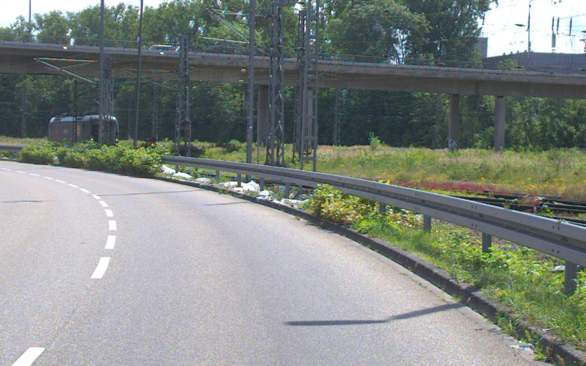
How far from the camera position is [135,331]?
12.7 metres

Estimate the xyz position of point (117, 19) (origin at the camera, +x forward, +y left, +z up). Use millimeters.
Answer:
(76311, 8344, 7723)

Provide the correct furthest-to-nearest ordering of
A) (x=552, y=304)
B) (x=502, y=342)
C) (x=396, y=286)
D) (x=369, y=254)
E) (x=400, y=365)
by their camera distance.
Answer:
1. (x=369, y=254)
2. (x=396, y=286)
3. (x=552, y=304)
4. (x=502, y=342)
5. (x=400, y=365)

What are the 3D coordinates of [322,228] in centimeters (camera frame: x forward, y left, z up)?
(2599, -48, -73)

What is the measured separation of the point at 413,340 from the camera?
12.2 metres

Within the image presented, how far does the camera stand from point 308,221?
28142mm

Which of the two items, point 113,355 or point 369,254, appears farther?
point 369,254

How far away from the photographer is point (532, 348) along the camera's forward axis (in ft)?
37.8

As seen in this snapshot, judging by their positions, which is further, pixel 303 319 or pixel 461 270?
pixel 461 270

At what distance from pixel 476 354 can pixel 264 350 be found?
59.7 inches

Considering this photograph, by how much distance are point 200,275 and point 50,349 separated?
236 inches

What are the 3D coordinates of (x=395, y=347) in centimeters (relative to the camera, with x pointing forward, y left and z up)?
(1175, -75, -120)

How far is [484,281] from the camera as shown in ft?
50.8

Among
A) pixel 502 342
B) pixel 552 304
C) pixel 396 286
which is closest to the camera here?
pixel 502 342

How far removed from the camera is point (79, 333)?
41.7ft

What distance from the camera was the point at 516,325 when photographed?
1260 cm

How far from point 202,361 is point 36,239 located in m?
12.7

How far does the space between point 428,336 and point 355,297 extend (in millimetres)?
3033

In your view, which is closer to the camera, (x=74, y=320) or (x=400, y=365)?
(x=400, y=365)

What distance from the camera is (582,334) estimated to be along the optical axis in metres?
10.9

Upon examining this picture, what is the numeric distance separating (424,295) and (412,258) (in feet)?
13.4

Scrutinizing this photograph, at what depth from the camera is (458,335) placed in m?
12.5

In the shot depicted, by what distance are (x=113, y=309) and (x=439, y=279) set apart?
4.18m
